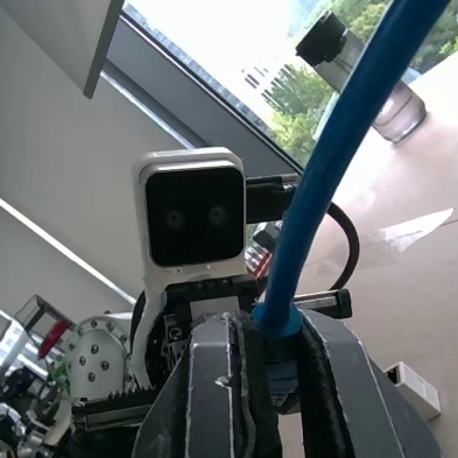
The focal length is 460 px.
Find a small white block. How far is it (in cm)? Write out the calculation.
Location: (414, 390)
Opposite edges: (394, 364), (439, 414)
Size in pixels = sqrt((439 - 394)^2 + (414 - 364)^2) = 67 px
Physical size ≈ 4.1 cm
Distance from the camera = focal length * physical size / size in pixels = 460 * 4.1 / 67 = 28.1 cm
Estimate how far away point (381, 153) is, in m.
0.700
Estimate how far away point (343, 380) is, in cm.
7.0
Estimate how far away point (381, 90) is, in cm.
6.3
